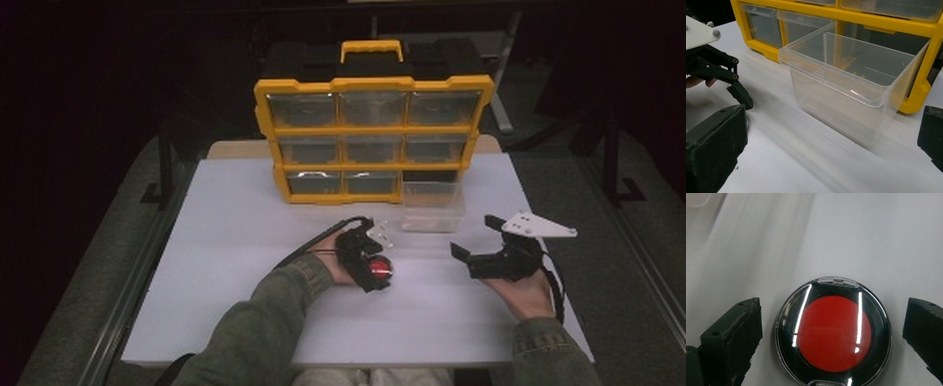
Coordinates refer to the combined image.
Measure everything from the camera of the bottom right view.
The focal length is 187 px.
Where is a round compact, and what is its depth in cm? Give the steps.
Location: (832, 335)
Endpoints: (776, 335), (890, 335)
Apparent span = 890 - 776 = 114 px
Real span ~ 6.3 cm
Distance = focal length * real span / apparent span = 187 * 6.3 / 114 = 10.3 cm
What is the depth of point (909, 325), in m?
0.089
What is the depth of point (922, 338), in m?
0.079
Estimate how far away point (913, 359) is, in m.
0.106
